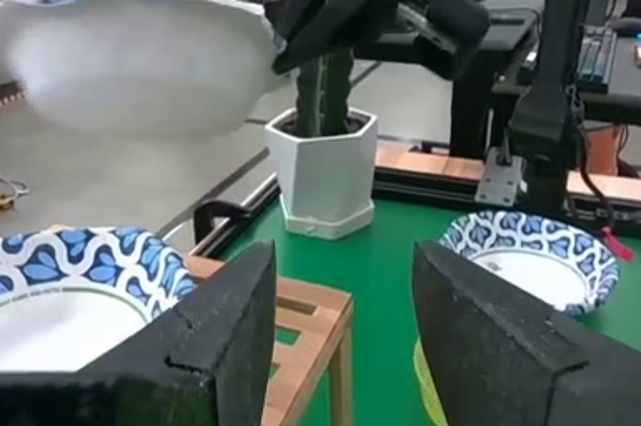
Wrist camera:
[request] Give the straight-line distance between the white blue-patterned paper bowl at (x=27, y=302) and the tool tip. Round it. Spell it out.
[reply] twenty-nine centimetres
